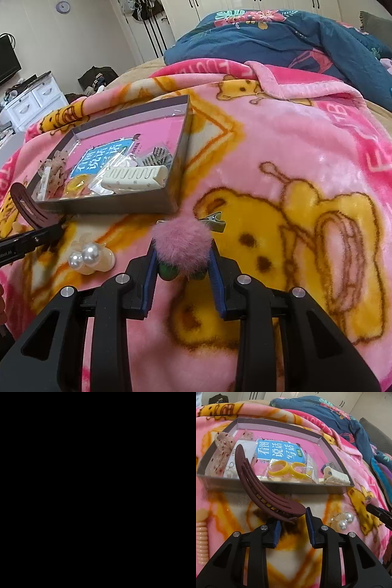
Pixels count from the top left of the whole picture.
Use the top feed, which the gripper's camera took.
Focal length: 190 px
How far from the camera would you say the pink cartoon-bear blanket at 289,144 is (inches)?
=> 8.2 inches
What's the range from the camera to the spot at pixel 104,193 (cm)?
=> 21.8 centimetres
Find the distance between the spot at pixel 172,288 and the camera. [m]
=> 0.138 metres
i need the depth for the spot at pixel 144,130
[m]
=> 0.319 metres
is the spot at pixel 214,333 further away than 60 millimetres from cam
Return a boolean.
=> True
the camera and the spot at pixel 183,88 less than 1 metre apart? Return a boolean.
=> True
